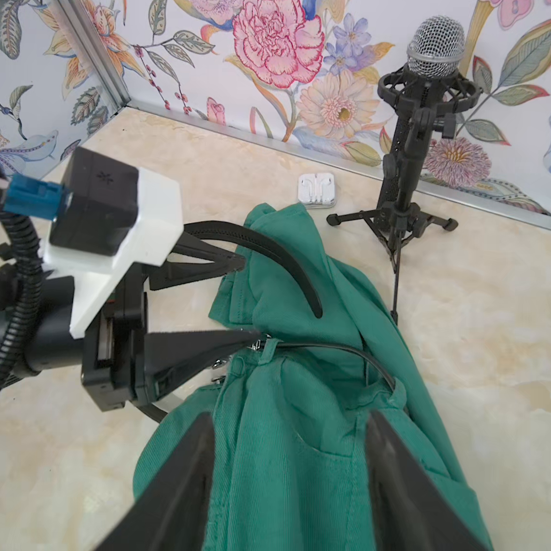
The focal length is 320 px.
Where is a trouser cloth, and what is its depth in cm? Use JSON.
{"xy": [288, 448], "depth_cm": 24.2}
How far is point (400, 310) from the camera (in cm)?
39.2
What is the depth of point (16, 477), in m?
0.34
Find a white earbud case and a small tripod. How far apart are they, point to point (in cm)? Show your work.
White earbud case: at (316, 190), depth ≈ 49.3 cm
Small tripod: at (413, 164), depth ≈ 29.9 cm
Offset in the image plane ≈ 7.3 cm
Depth offset = 49.3 - 29.9 = 19.4 cm
Straight-line distance = √(offset in the image plane² + depth offset²) = √(7.3² + 19.4²) = 20.7 cm
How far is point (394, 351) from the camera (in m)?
0.33
